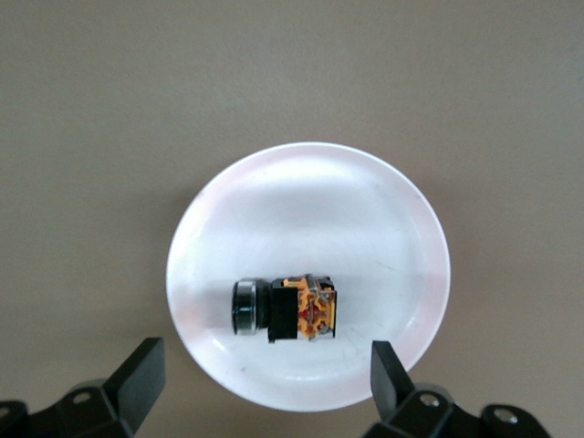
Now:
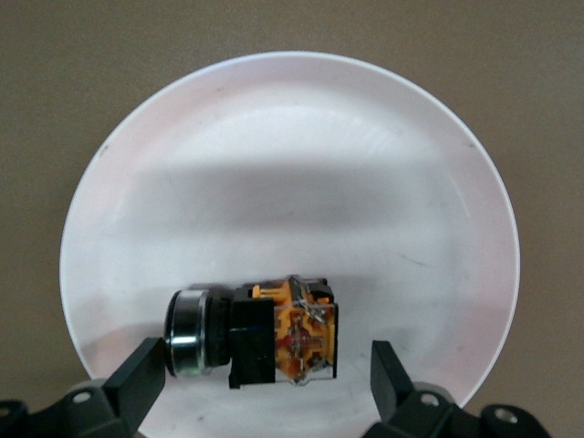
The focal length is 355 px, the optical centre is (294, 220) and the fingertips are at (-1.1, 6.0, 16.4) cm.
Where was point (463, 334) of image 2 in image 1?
[417, 316]
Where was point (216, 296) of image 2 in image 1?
[261, 284]
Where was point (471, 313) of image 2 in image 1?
[422, 302]
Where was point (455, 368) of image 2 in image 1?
[412, 338]
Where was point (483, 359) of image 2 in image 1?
[428, 332]
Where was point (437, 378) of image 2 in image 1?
[400, 345]
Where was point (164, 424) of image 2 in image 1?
[220, 369]
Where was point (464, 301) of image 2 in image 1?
[418, 294]
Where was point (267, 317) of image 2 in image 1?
[293, 298]
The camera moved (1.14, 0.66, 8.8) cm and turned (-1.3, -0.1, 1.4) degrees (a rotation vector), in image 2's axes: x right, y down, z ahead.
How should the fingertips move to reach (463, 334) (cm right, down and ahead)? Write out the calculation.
Match in image 1: (417, 316)
Lens distortion: small
Corrected for the turn = (417, 316) rotated by (1.3, 0.1, -1.4) degrees = (419, 304)
Parallax in x = 419 - 463 = -44 px
Pixels from centre = 419 - 294 = 125 px
Depth = (focal length · move right - pixels from centre · move ahead) / parallax = (355 · 1.14 - 125 · 8.8) / (-44) = (404.7 - 1100) / (-44) = -695.3 / (-44) = 15.8 cm
Right of the camera = (x - centre x) · depth / focal length = (463 - 294) · 15.8 / 355 = 7.5 cm
Down from the camera = (y - centre y) · depth / focal length = (334 - 220) · 15.8 / 355 = 5.1 cm
From the fingertips = (right, down, depth) - fingertips = (7.5, 5.1, 15.8) - (-1.1, 6.0, 16.4) = (8.6, -0.9, -0.6) cm
Would the fingertips close on that exact spot? no
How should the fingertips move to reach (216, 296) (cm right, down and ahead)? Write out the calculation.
Match in image 1: (261, 284)
Lens distortion: small
Corrected for the turn = (261, 284) rotated by (1.3, 0.1, -1.4) degrees = (263, 276)
Parallax in x = 263 - 216 = 47 px
Pixels from centre = 263 - 294 = -31 px
Depth = (focal length · move right - pixels from centre · move ahead) / parallax = (355 · 1.14 - (-31) · 8.8) / 47 = (404.7 - (-272.8)) / 47 = 677.5 / 47 = 14.4 cm
Right of the camera = (x - centre x) · depth / focal length = (216 - 294) · 14.4 / 355 = -3.2 cm
Down from the camera = (y - centre y) · depth / focal length = (296 - 220) · 14.4 / 355 = 3.1 cm
From the fingertips = (right, down, depth) - fingertips = (-3.2, 3.1, 14.4) - (-1.1, 6.0, 16.4) = (-2.1, -2.9, -2.0) cm
Would the fingertips close on that exact spot? no
